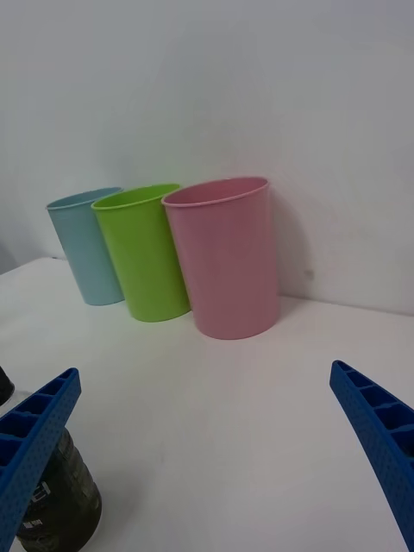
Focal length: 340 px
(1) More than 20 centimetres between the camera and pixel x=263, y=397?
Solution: yes
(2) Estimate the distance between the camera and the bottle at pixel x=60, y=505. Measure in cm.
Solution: 27.0
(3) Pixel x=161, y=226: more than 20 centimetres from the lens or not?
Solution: yes
